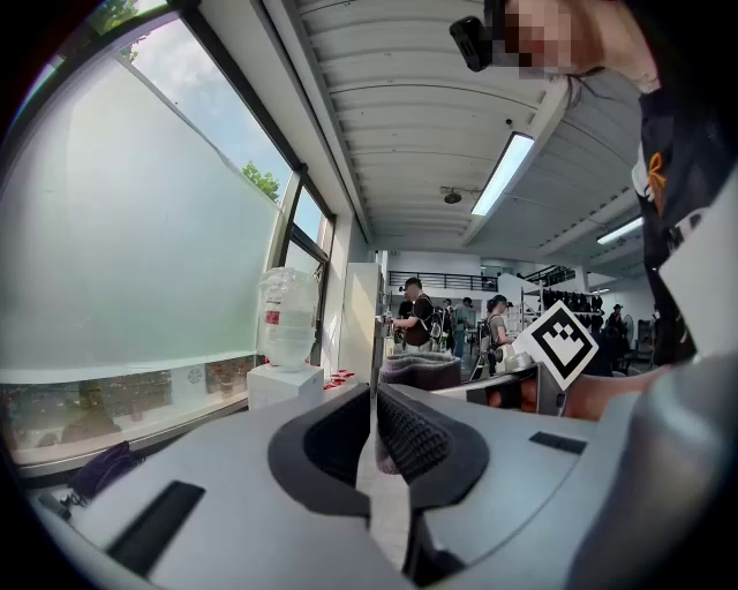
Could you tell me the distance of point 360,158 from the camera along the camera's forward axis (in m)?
1.67

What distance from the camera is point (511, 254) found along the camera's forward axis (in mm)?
2924

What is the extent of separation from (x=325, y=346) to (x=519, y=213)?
3393 millimetres

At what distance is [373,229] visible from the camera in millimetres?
3279

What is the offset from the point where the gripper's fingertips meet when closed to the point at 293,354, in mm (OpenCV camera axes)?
(-355, 199, 614)

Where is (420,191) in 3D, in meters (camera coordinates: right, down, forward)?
(0.668, -1.447, 2.113)

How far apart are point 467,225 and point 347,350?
9.229ft

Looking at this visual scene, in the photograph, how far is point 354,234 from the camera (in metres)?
2.50

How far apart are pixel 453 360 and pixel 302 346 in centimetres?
73.2

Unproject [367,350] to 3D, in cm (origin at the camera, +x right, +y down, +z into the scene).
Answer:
(-4.6, 63.6, 204.1)

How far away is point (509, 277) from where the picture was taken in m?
3.29

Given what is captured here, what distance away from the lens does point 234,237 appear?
952mm

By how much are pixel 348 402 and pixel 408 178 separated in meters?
2.43

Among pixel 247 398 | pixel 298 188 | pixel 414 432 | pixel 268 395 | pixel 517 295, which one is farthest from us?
pixel 517 295

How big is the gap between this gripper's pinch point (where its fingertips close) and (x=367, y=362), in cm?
204.5

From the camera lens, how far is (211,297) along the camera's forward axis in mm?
828

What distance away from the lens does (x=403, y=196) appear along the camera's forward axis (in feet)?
7.40

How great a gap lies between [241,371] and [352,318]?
1306 millimetres

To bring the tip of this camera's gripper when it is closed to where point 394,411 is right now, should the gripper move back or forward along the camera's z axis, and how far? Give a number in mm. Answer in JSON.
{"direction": "back", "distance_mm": 25}

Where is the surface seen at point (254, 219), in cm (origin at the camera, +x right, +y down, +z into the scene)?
(-87.2, -58.8, 109.8)

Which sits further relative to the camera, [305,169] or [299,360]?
[305,169]

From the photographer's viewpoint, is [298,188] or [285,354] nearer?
[285,354]

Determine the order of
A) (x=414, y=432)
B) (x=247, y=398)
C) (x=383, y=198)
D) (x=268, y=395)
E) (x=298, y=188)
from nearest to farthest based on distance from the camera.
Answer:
(x=414, y=432) → (x=268, y=395) → (x=247, y=398) → (x=298, y=188) → (x=383, y=198)

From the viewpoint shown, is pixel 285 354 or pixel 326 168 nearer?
pixel 285 354

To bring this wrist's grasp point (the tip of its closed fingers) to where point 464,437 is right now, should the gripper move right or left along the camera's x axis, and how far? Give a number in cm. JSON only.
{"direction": "right", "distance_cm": 2.6}

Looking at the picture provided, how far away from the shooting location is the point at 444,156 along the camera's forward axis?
1.48m

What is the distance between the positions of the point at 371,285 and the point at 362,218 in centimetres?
122.2
